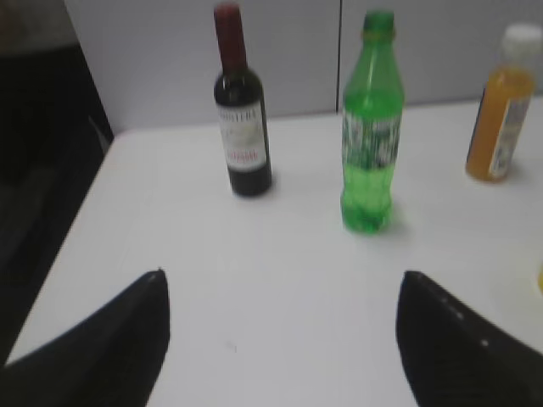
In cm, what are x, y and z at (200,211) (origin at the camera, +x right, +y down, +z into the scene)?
(-9.8, 2.6, 54.8)

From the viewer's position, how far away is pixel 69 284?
1.537 feet

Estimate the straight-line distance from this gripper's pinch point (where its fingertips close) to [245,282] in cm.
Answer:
34.7

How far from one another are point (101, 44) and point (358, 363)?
581 mm

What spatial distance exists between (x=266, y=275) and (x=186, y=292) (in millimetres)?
89

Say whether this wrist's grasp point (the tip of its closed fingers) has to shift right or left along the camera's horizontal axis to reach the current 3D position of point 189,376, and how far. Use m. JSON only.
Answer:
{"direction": "left", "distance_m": 0.080}

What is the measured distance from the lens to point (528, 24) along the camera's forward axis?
0.638 metres

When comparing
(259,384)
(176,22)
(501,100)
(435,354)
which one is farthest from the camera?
(176,22)

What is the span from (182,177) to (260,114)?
170 mm

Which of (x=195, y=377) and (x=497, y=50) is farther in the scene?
(x=497, y=50)

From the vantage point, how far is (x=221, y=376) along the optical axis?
1.249ft

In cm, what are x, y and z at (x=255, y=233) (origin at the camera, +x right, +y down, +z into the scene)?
(-2.3, 5.2, 51.3)

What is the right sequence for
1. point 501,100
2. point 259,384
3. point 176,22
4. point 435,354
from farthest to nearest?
point 176,22 → point 501,100 → point 259,384 → point 435,354

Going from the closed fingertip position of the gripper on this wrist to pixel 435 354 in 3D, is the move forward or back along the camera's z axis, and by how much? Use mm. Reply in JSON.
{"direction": "back", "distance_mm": 25}

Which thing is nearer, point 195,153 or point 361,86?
point 361,86

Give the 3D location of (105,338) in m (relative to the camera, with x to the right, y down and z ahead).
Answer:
(-0.033, 0.029, 0.082)

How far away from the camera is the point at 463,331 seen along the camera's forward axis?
0.085 meters

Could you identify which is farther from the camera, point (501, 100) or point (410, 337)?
point (501, 100)

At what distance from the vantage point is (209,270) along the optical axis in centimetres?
47.4

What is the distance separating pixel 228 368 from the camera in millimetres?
387

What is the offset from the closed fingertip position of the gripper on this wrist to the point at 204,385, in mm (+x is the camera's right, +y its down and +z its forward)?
(-65, 142, 256)

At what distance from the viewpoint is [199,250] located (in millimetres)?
496

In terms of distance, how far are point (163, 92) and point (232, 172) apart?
0.785 ft

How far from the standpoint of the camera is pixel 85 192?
604 mm

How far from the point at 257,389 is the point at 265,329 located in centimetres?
5.8

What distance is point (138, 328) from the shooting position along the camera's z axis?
0.317 ft

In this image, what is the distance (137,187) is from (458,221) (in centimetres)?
42.8
